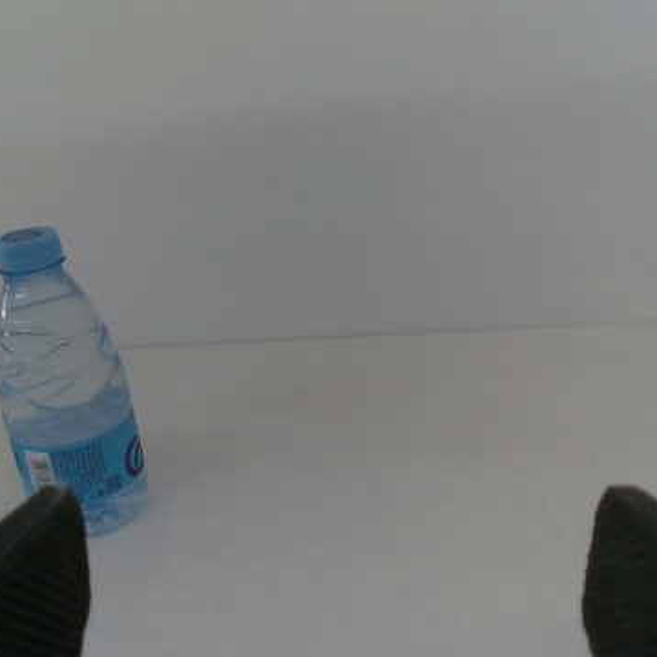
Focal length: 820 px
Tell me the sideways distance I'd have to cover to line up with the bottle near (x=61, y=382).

Left by 12.2 centimetres.

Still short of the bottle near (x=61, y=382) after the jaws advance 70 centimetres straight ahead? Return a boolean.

False

